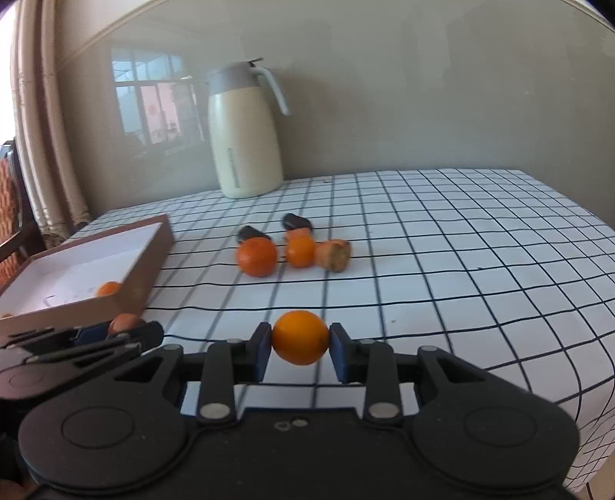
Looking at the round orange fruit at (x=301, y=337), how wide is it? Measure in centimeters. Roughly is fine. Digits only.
3
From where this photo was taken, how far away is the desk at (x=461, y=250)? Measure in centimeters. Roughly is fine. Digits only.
28
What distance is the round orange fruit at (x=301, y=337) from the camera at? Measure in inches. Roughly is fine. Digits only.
5
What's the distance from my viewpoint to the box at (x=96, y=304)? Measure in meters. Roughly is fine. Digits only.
0.22
